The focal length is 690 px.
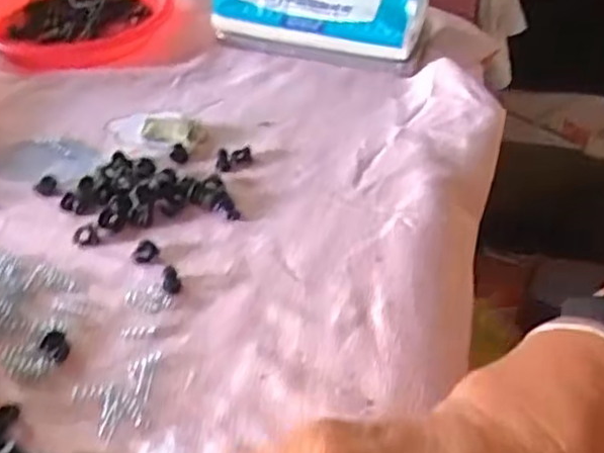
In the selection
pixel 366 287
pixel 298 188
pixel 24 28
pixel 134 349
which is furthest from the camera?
pixel 24 28

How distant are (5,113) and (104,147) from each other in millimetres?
81

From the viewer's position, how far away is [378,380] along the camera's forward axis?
1.066 ft

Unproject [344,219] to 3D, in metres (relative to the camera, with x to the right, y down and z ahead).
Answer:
(0.025, -0.004, 0.408)

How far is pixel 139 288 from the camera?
0.36m

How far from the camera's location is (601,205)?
43.54 inches

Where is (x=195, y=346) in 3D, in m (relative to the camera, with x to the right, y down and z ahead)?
(-0.052, 0.058, 0.335)

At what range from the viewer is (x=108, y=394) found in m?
0.31

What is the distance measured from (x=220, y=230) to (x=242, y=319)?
0.07 metres

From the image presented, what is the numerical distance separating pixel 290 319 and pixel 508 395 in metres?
0.13

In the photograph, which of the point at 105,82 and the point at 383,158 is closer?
the point at 383,158

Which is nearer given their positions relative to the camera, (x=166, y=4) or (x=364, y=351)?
(x=364, y=351)

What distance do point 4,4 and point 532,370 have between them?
1.827 feet

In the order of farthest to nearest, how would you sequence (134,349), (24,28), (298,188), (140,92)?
(24,28) > (140,92) > (298,188) > (134,349)

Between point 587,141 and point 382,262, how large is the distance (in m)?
0.82

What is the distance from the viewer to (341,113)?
1.654 ft

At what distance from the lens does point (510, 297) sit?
2.465 feet

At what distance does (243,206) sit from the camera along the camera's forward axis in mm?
415

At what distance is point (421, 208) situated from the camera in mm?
419

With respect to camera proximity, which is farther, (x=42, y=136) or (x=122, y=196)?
(x=42, y=136)

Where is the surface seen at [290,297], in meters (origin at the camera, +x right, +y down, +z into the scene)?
(-0.006, 0.037, 0.362)

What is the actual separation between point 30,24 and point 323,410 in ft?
1.44

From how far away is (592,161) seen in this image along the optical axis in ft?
3.58
